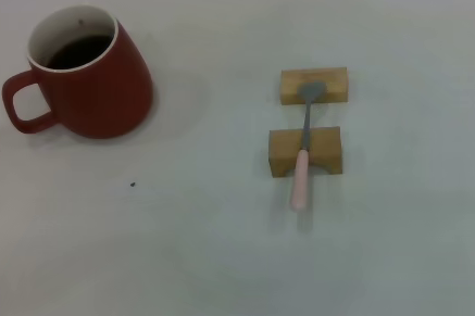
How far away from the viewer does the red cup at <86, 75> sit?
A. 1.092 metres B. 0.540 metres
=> B
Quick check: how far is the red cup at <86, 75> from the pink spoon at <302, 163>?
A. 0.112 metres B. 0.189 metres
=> B
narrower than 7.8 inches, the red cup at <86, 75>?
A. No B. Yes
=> B
